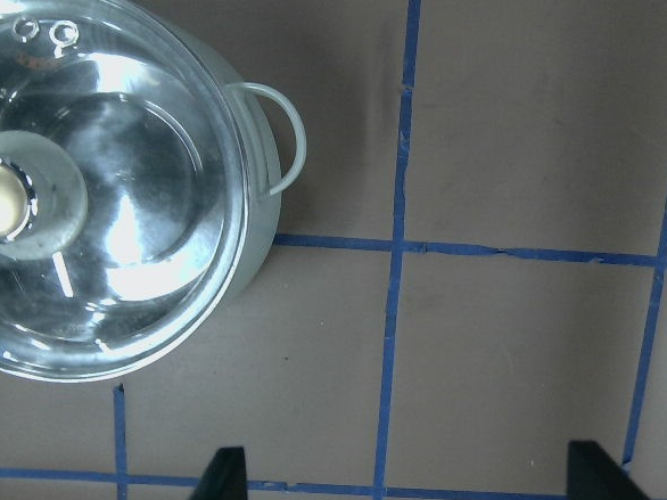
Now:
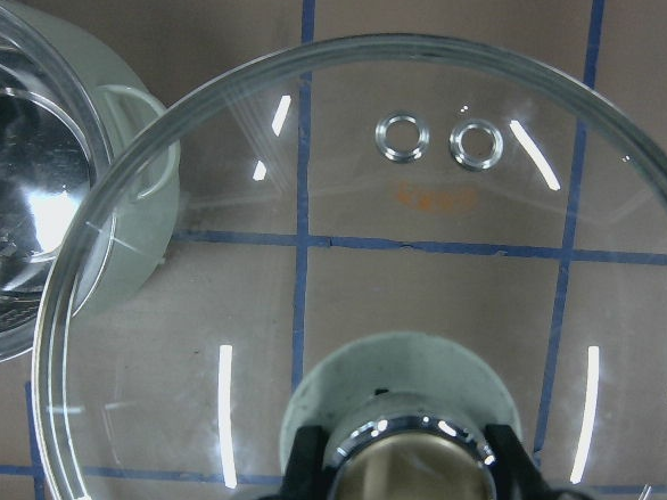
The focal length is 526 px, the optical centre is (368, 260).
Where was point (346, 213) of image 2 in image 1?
[442, 219]
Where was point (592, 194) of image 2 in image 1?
out of view
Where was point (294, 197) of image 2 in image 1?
[391, 203]
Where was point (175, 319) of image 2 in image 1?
[269, 325]
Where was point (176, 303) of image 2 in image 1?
[270, 309]
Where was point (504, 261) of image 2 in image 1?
[599, 269]
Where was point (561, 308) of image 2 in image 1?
[655, 316]
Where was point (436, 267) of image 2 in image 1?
[531, 274]
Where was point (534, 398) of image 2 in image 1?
[624, 407]
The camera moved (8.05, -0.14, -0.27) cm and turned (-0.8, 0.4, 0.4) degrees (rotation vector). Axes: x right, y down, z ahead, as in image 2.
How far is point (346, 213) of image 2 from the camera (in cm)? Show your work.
In image 1: (442, 219)
Lens distortion: small
Corrected for the turn = (442, 219) rotated by (0.8, -0.4, -0.4) degrees = (438, 211)
Parallax in x = 438 - 346 = 92 px
Pixels from centre = 438 - 368 = 70 px
Depth = (focal length * move right - pixels from centre * move ahead) / parallax = (526 * 8.05 - 70 * (-0.27)) / 92 = (4234.3 - (-18.9)) / 92 = 4253.2 / 92 = 46.2 cm
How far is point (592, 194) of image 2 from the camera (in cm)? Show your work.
In image 1: out of view, so can't triangulate
Depth: about 46.4 cm
